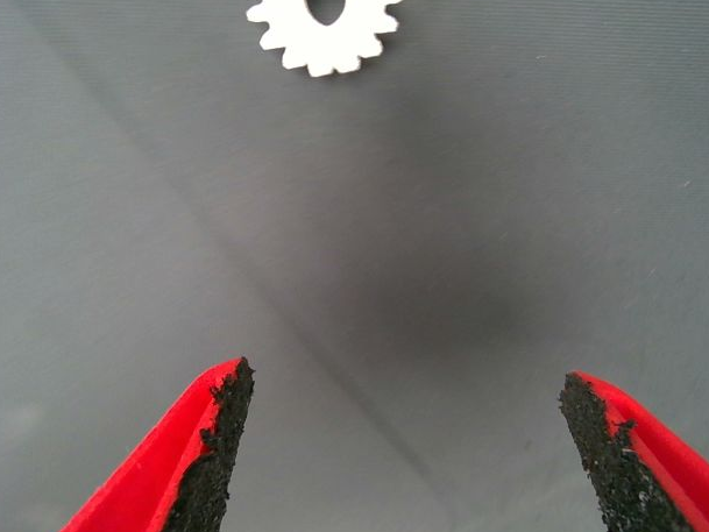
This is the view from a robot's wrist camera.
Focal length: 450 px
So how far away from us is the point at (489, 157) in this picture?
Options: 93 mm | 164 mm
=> 164 mm
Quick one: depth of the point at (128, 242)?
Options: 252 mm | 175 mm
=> 175 mm
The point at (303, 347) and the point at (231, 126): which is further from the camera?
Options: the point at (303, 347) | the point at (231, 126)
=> the point at (303, 347)
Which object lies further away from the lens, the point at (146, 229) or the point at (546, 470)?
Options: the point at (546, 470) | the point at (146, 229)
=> the point at (546, 470)
